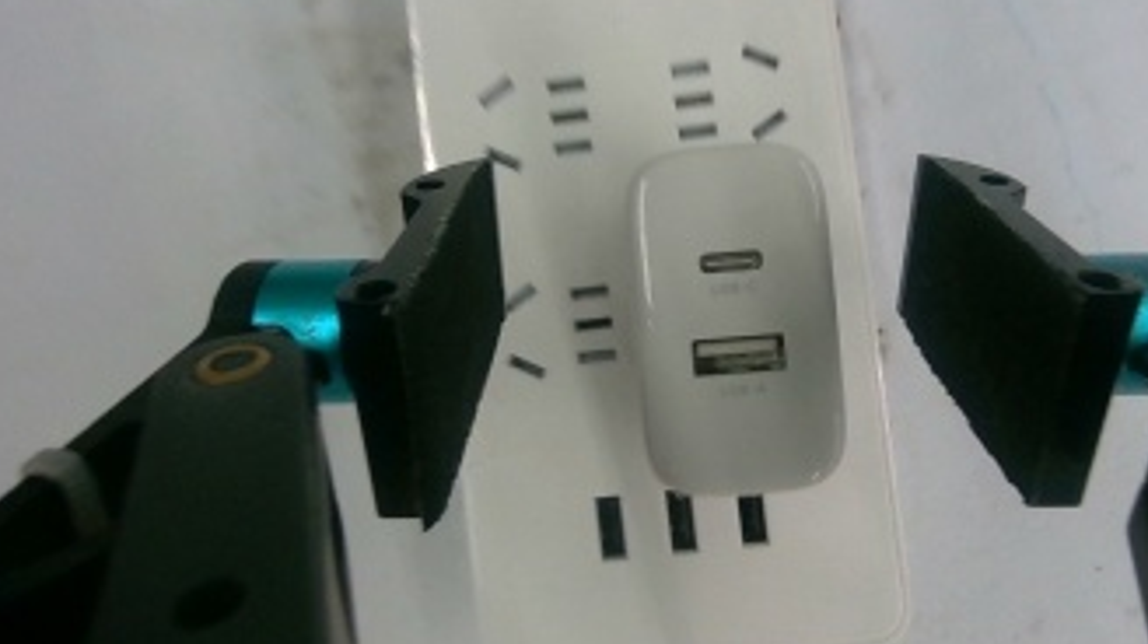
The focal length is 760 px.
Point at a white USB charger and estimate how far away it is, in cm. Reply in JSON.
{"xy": [736, 316], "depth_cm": 14.6}
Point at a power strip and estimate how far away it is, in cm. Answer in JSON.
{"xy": [603, 50], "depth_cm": 15.1}
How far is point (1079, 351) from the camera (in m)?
0.076
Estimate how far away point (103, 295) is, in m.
0.185
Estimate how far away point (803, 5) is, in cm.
14.9
